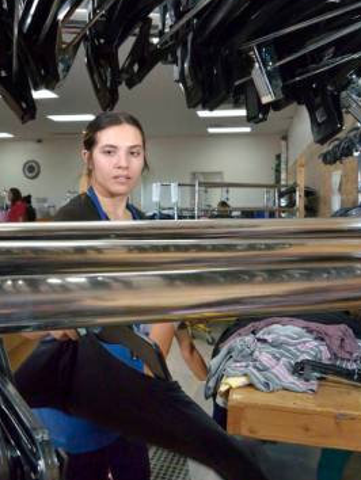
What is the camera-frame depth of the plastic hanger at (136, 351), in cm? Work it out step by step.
Edge pixels: (97, 329), (170, 377)
True size parallel to the image plane ≈ 12.7 cm
Apparent size = √((170 - 97)² + (377 - 329)²) = 87 px
Focal length ≈ 450 px
Depth = focal length · true size / apparent size = 450 · 12.7 / 87 = 65.7 cm
